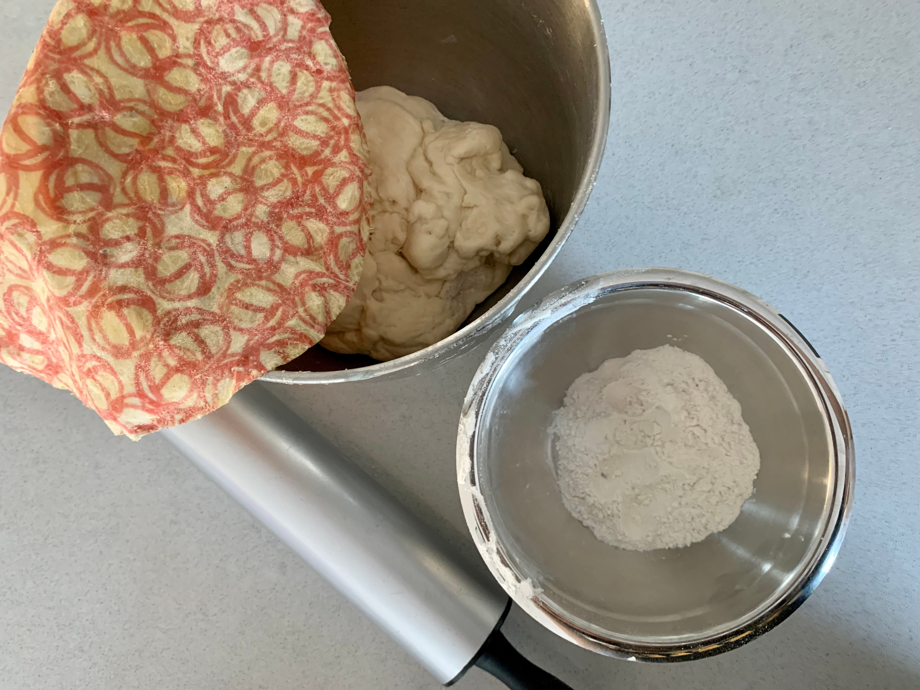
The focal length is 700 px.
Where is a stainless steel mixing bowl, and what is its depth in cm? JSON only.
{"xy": [678, 578], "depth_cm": 38.1}
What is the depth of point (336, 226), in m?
0.27
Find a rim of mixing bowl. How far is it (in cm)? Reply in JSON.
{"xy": [534, 593], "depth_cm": 34.4}
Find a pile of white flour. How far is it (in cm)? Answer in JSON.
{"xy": [654, 450], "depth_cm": 36.7}
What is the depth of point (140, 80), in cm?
25.2
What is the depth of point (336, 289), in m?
0.27
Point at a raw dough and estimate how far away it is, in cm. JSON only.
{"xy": [433, 226], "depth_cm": 33.2}
